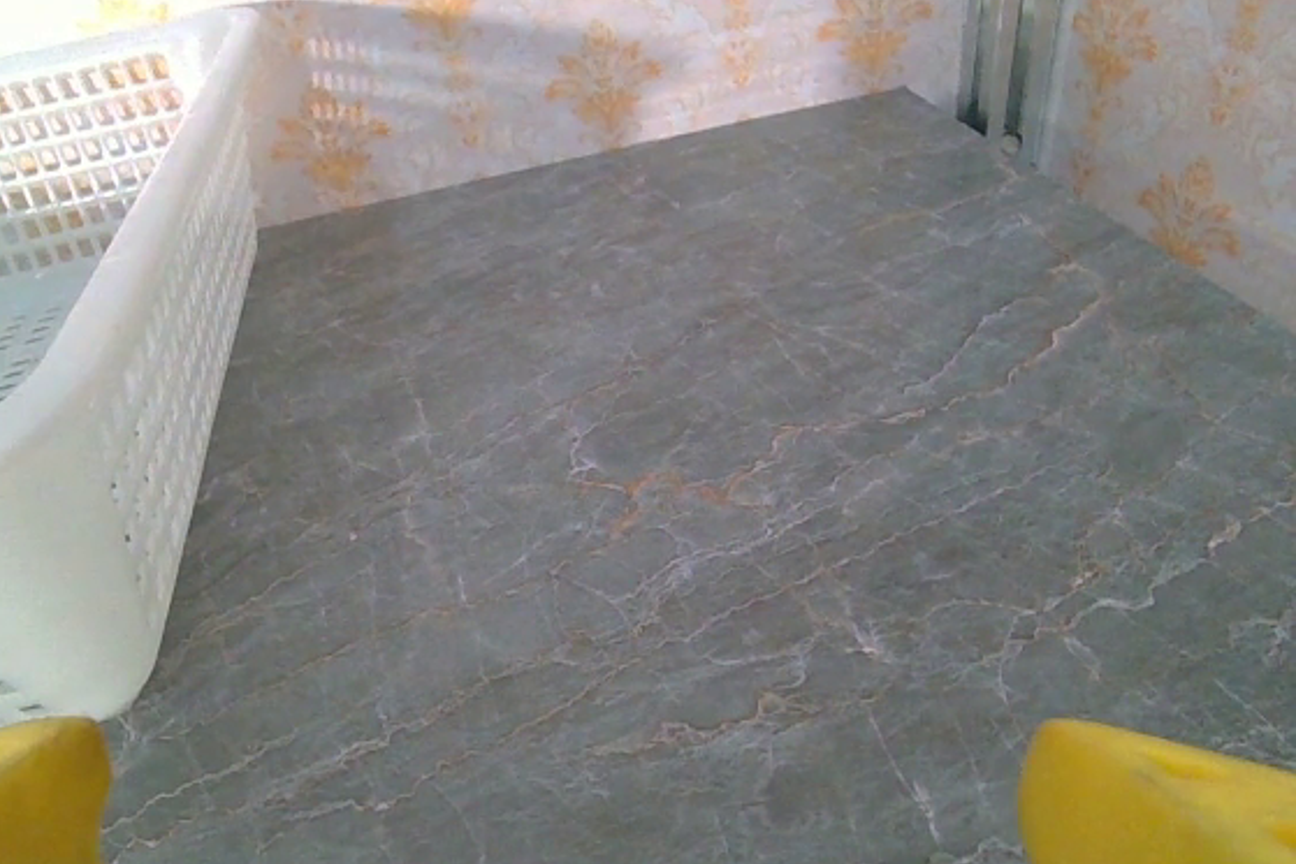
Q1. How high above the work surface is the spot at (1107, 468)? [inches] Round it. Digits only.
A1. 0

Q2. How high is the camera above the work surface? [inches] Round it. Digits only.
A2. 7

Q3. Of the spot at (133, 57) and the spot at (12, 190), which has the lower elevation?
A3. spot at (12, 190)

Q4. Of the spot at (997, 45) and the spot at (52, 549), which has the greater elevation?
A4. spot at (52, 549)

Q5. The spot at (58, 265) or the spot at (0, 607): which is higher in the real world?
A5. spot at (0, 607)

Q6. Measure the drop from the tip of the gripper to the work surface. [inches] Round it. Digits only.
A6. 4

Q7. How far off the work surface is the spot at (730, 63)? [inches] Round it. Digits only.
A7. 1

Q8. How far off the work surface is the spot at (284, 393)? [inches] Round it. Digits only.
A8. 0

